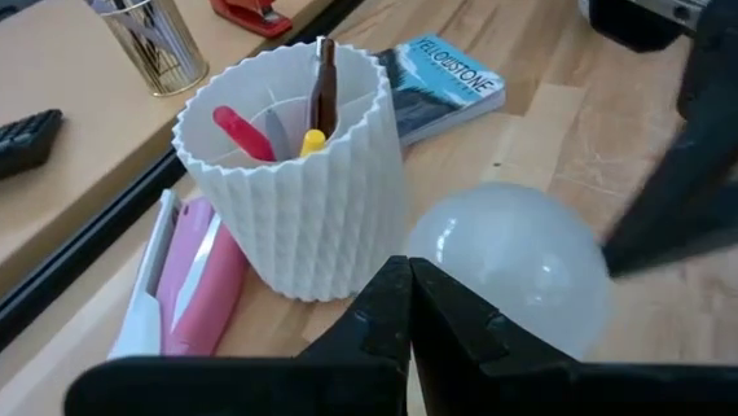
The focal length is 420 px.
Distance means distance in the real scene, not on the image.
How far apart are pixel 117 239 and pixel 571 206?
1.175ft

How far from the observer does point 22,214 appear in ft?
1.281

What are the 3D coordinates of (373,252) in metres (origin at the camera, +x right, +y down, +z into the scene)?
(0.003, 0.026, 0.247)

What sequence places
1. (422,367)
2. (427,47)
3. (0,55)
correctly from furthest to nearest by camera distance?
(0,55) > (427,47) > (422,367)

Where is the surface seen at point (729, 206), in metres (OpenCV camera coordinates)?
(0.089, 0.000, 0.105)

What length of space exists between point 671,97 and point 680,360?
22.5cm

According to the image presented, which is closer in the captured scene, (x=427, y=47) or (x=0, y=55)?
(x=427, y=47)

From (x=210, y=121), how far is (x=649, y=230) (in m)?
0.217

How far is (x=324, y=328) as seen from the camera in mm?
260

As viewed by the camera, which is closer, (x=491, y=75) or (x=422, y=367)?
(x=422, y=367)

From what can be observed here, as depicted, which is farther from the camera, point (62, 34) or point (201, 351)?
point (62, 34)

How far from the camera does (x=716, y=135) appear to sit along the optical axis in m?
0.110

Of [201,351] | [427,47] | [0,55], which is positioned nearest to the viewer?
[201,351]

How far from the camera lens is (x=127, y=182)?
419mm

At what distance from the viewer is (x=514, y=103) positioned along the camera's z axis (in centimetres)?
37.1

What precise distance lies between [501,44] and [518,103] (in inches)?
4.04

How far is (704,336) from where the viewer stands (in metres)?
0.219

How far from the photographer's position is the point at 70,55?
646mm

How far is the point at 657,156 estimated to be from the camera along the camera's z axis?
0.992 ft

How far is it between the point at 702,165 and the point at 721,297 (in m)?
0.170

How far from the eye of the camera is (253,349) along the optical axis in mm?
259

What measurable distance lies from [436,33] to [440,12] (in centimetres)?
5.0

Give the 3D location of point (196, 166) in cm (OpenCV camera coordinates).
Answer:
(-8.2, -2.0, 19.6)
